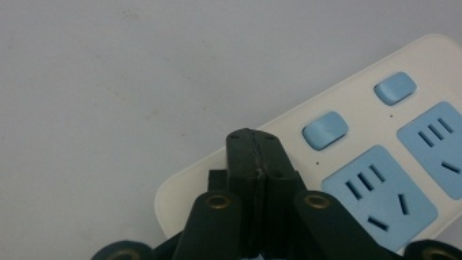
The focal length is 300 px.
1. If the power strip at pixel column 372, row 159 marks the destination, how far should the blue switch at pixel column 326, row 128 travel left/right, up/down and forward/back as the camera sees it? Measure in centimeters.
Right: 1.8 cm, down: 1.3 cm and back: 0.2 cm.
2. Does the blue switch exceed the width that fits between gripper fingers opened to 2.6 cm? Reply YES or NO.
NO.
